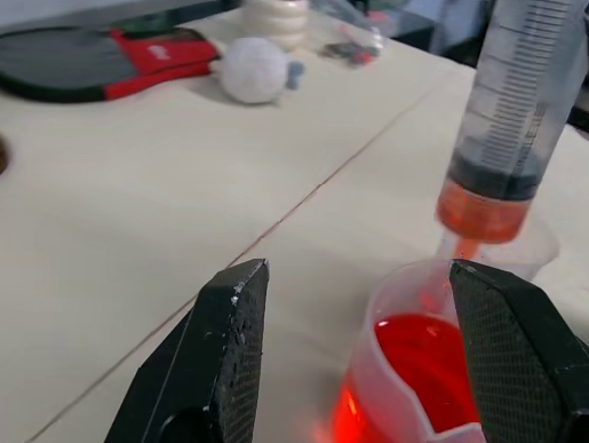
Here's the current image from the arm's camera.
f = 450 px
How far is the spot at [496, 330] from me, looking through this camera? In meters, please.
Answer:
0.075 m
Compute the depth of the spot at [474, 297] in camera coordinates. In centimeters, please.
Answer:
8.8 cm
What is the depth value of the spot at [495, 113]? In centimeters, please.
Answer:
19.6 cm
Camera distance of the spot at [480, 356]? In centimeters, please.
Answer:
8.2 cm
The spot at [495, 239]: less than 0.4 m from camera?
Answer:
yes
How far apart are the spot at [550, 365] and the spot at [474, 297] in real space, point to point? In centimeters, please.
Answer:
2.9 cm
